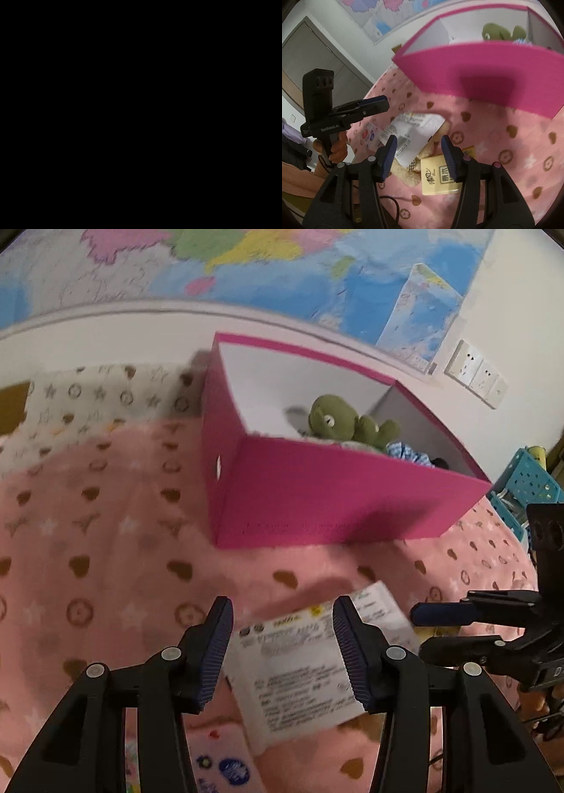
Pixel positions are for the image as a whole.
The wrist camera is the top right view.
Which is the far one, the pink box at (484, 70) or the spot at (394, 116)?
the spot at (394, 116)
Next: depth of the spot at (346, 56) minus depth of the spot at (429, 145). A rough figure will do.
88 centimetres
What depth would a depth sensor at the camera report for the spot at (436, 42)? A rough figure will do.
26 centimetres
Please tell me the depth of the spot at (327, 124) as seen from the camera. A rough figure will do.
10 centimetres
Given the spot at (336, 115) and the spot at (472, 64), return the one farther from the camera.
the spot at (336, 115)
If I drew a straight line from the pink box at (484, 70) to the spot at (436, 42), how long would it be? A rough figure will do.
22 centimetres
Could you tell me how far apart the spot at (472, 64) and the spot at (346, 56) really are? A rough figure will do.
148 centimetres
